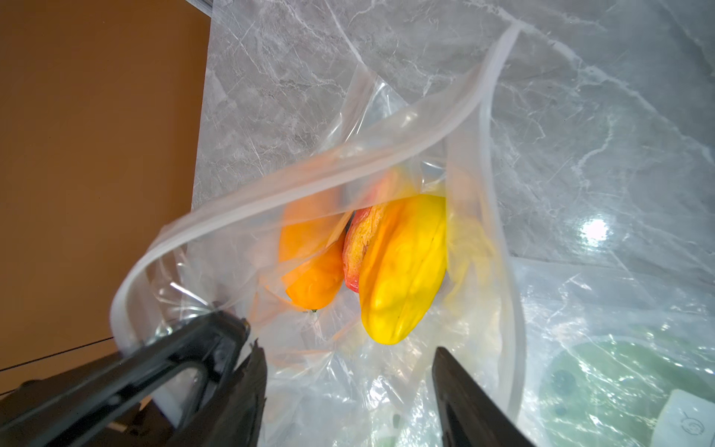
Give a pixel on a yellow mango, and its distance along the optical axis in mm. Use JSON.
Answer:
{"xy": [403, 267], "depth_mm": 174}

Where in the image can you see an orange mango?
[310,263]

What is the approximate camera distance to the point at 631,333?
0.571 ft

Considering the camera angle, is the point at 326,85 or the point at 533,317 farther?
the point at 326,85

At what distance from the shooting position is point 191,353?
3.13 inches

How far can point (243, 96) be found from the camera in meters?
0.409

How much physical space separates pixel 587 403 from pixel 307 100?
15.40 inches

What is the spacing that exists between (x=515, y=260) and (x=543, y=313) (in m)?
0.042

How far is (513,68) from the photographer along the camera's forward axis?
21.4 cm

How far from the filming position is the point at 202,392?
0.266ft

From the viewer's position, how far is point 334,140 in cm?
31.2

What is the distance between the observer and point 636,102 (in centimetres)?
17.6

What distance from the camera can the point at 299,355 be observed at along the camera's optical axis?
0.332 meters

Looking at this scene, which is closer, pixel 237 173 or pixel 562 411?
pixel 562 411

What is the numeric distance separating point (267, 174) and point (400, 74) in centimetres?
22.4

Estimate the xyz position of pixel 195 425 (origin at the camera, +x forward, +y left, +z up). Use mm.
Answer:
(62, 38, -48)

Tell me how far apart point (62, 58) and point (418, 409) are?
2.058 feet

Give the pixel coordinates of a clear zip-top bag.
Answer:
(475, 127)

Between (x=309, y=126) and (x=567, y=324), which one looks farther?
(x=309, y=126)

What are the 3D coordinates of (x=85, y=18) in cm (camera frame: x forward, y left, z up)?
(36.8, 39.0, 27.5)
